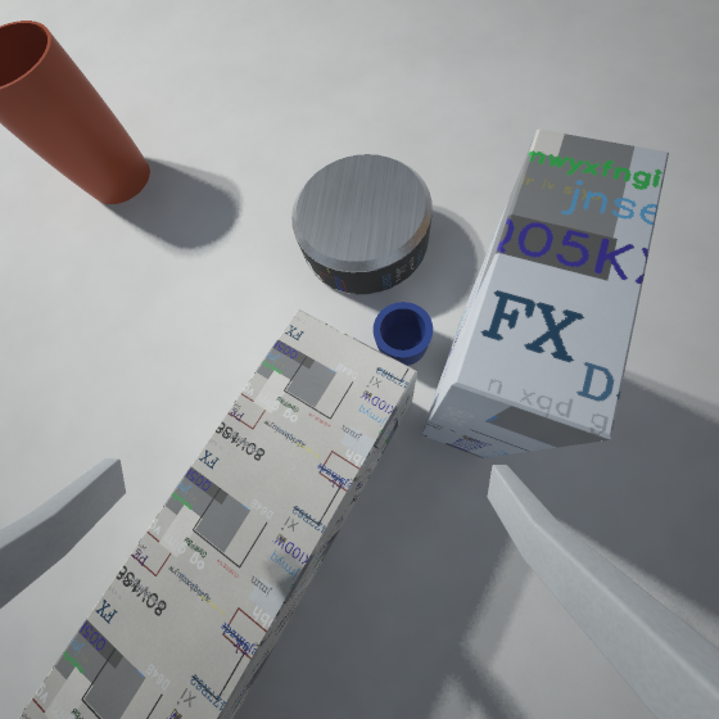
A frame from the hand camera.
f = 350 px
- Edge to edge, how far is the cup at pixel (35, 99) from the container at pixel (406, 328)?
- around 22 cm
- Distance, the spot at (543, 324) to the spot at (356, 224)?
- around 15 cm
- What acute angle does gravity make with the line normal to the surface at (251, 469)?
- around 0°
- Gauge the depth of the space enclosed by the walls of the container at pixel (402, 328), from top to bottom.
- around 2 cm
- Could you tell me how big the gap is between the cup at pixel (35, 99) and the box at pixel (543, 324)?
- around 26 cm
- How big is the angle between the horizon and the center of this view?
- around 71°
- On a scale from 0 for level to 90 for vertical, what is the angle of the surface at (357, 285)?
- around 90°
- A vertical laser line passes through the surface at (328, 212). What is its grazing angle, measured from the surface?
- around 90°
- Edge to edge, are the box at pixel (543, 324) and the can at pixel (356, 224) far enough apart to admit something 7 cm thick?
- no
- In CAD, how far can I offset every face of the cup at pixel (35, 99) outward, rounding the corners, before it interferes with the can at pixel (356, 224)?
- around 14 cm
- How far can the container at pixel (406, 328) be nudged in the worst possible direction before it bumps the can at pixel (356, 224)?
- around 2 cm
